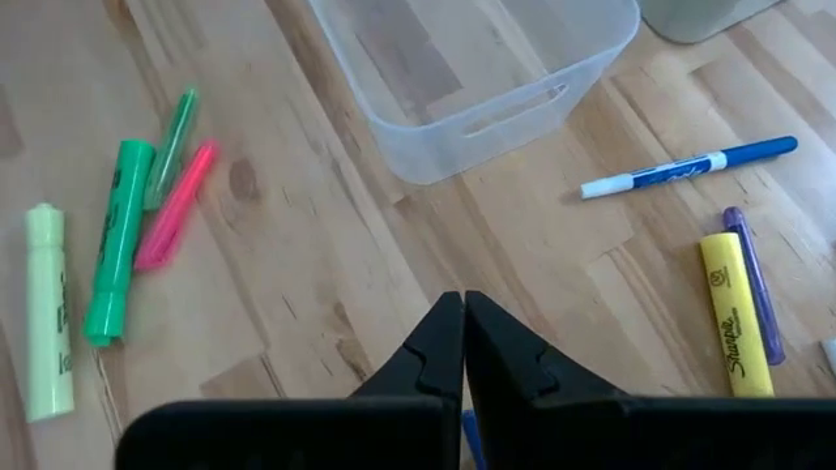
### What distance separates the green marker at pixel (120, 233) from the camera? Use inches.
About 9.4 in.

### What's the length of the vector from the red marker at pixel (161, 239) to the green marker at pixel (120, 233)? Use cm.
About 2.1 cm.

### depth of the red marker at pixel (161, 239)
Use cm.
About 24.4 cm.

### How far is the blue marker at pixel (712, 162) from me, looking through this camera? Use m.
About 0.251 m.

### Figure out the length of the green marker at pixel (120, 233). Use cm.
About 12.0 cm.

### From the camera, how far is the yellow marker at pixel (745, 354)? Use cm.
About 21.8 cm.

